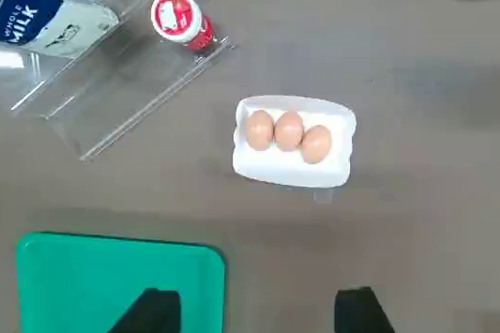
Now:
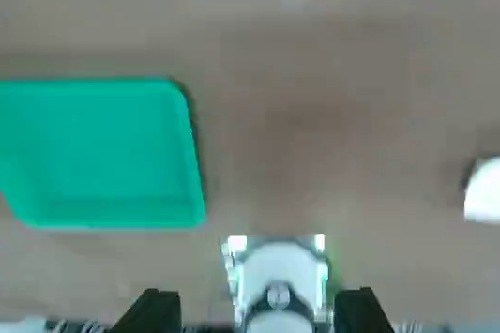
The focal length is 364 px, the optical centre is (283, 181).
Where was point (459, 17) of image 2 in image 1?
[457, 221]
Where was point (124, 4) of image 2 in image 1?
[190, 186]
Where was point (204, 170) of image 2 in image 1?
[226, 331]
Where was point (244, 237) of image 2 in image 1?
out of view
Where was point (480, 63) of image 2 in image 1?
[477, 257]
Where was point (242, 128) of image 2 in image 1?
[269, 295]
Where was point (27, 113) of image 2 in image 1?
[78, 263]
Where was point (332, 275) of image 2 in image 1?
out of view
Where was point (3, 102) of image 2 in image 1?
[61, 251]
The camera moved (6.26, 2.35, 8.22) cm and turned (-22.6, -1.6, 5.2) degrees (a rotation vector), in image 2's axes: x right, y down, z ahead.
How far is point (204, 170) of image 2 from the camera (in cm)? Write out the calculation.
Match in image 1: (226, 331)
Lens distortion: small
Without the rotation = (226, 331) rotated by (22.6, 1.6, -5.2) degrees = (247, 183)
Parallax in x = 247 − 204 = 43 px
Pixels from centre = 247 − 283 = -36 px
Depth = (focal length × move right − pixels from centre × move ahead) / parallax = (364 × 6.26 − (-36) × 8.22) / 43 = (2278.64 − (-295.92)) / 43 = 2574.56 / 43 = 59.9 cm
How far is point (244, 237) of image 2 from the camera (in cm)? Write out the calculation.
Match in image 1: out of view, so can't triangulate
Estimated depth ≈ 68.0 cm
